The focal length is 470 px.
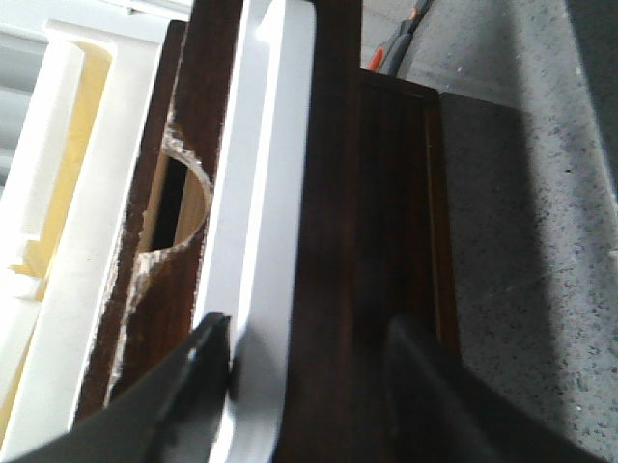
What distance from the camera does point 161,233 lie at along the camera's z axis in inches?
10.60

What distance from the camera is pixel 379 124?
0.348 m

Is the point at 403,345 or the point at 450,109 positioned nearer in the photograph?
the point at 403,345

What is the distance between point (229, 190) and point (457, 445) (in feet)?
0.364

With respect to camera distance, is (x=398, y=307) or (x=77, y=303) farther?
(x=398, y=307)

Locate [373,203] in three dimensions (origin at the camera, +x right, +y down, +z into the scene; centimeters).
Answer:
(4.3, -0.6, 31.9)

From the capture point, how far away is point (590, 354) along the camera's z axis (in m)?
0.211

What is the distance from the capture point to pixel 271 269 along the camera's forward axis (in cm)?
13.3

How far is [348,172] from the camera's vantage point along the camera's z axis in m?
0.175

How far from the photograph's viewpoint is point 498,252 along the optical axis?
0.278 m

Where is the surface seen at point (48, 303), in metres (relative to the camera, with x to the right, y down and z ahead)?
(-0.131, 0.046, 0.242)

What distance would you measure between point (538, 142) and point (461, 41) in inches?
5.14

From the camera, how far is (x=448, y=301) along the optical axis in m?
0.305

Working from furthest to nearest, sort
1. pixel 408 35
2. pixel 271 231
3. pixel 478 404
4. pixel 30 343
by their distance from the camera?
pixel 408 35, pixel 30 343, pixel 271 231, pixel 478 404

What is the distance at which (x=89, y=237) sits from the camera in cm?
25.9

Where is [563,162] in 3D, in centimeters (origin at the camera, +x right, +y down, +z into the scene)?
(12.9, -2.5, 24.5)

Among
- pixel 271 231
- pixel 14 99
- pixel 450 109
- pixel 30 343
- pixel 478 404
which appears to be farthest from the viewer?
pixel 14 99

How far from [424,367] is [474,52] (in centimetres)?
29.5

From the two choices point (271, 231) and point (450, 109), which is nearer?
point (271, 231)

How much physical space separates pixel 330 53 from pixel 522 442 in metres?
0.153

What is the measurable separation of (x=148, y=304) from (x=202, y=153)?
58 mm

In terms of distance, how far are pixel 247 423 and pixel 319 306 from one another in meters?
0.052

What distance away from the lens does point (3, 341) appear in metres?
0.232
